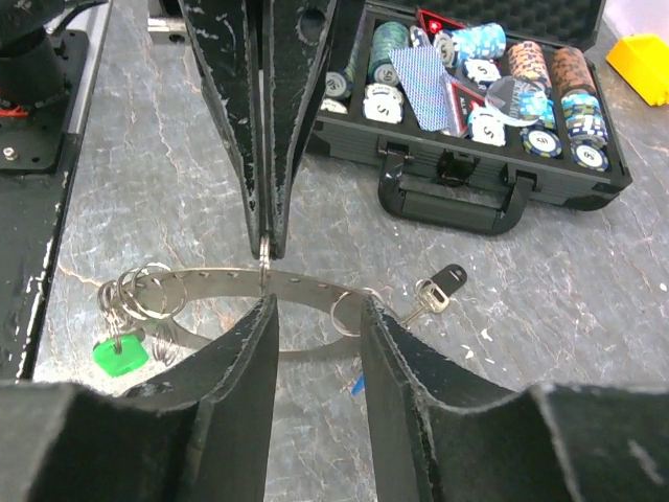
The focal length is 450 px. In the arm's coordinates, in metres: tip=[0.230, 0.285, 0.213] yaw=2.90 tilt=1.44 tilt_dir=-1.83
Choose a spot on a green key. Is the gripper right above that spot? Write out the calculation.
Green key: pixel (124, 361)
Where the gripper would land: (276, 425)
Gap right in the picture ≈ -0.112 m
Gap up in the picture ≈ 0.040 m
Picture right, in the arm's axes = (cos(yaw), sin(yaw)) = (cos(2.90), sin(2.90)) = (-0.971, 0.239)
Picture up, in the arm's axes = (-sin(yaw), cos(yaw)) = (-0.239, -0.971)
Move = gap right * picture right + gap up * picture up = -0.112 * (-0.971, 0.239) + 0.040 * (-0.239, -0.971) = (0.099, -0.066) m
Goal = tip + move = (0.230, 0.285) + (0.099, -0.066) = (0.329, 0.219) m
Distance to move = sqrt(0.099^2 + (-0.066)^2) = 0.119 m
Lined up (within 0.02 m)? 0.119 >= 0.02, so no
